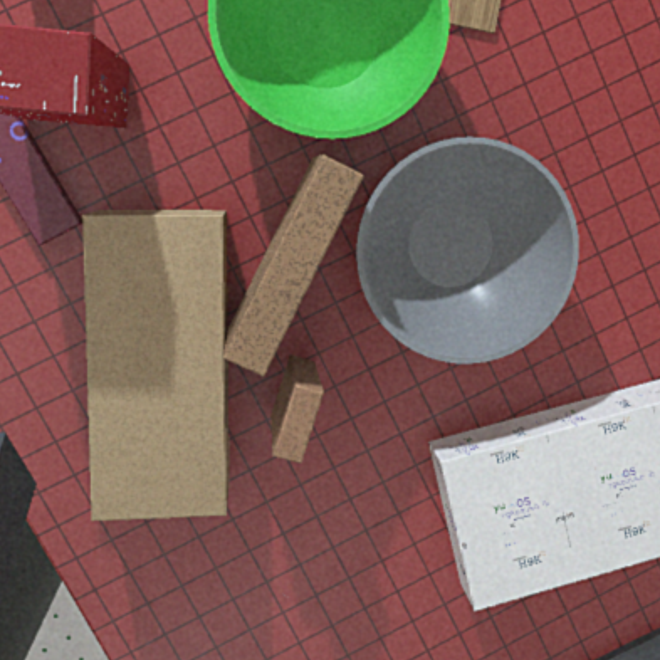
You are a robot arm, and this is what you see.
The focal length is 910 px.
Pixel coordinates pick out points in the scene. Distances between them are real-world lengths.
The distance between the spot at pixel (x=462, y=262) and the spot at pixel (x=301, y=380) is 0.102 m.
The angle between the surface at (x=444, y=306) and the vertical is 46°.
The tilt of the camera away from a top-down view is 11°.
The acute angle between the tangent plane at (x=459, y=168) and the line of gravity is 39°.
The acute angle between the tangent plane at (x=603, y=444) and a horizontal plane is 0°.
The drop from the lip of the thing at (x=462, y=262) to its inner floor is 0.039 m.
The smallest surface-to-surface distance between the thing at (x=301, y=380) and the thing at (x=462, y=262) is 0.036 m.
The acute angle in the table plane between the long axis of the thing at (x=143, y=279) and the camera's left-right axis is 90°.
